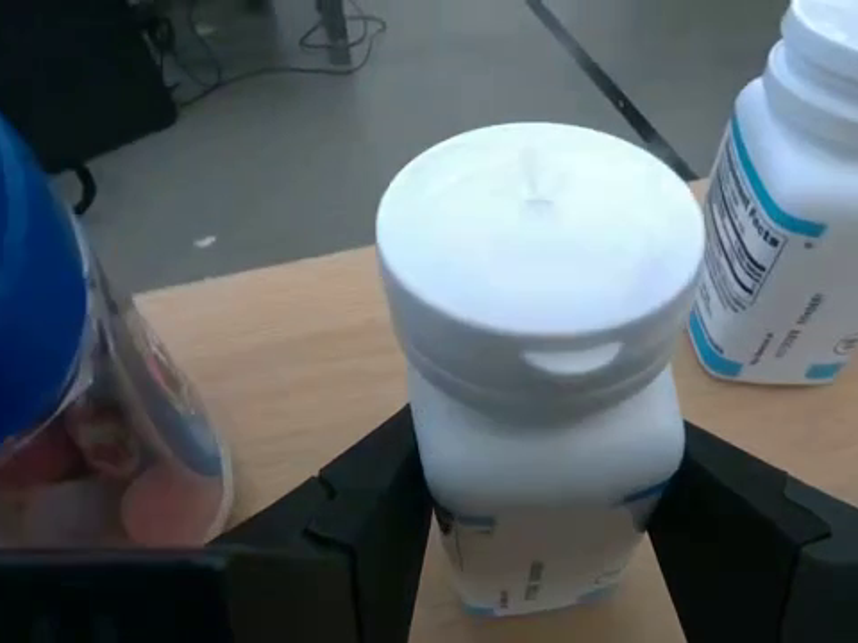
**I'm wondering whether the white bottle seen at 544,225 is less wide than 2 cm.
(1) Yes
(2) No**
2

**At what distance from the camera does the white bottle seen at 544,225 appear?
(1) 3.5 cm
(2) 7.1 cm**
2

